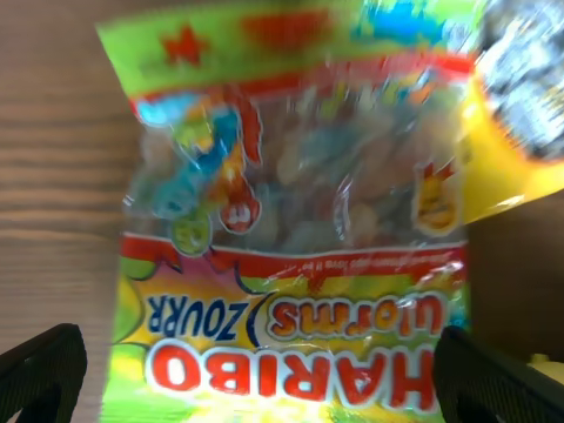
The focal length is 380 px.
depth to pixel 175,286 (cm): 14
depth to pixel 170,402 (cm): 14
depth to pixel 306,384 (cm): 14
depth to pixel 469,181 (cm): 15
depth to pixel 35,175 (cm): 16
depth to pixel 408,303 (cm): 14
